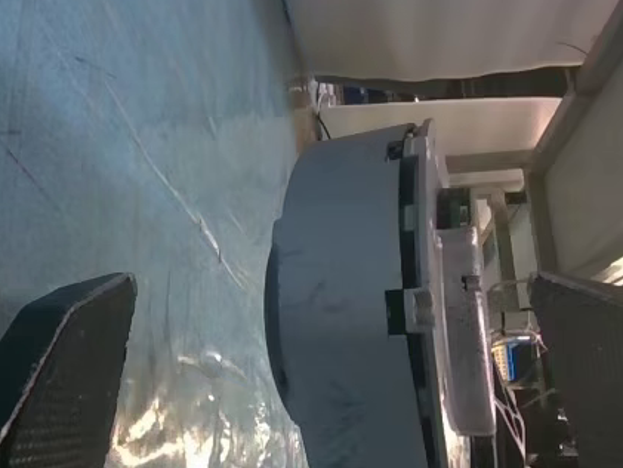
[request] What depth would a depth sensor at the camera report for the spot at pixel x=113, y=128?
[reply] About 20 cm.
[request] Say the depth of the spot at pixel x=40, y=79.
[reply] I'd say 15 cm.
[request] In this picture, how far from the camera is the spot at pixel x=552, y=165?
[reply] Close to 89 cm.
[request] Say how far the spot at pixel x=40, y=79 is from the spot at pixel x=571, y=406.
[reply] They're about 14 cm apart.
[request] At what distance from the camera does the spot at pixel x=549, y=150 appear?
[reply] The spot at pixel x=549, y=150 sits about 88 cm away.
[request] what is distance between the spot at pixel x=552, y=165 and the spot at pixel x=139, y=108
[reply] 79 cm
